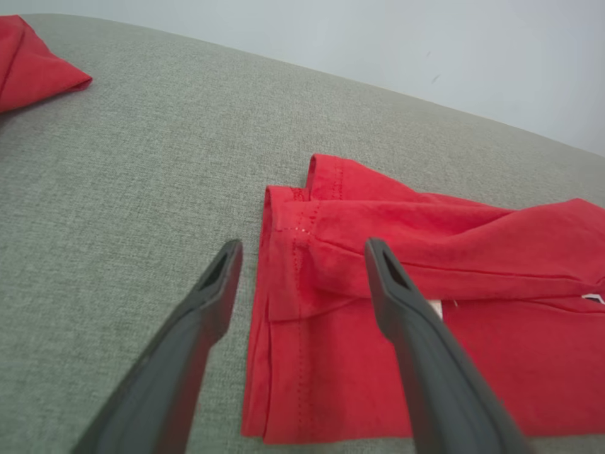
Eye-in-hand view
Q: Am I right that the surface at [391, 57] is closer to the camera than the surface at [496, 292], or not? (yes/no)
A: no
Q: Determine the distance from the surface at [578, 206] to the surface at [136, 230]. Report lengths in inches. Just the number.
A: 10
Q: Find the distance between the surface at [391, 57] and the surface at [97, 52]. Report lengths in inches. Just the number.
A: 18
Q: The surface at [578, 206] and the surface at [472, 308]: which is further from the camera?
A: surface at [578, 206]
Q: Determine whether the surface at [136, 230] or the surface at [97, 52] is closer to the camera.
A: surface at [136, 230]
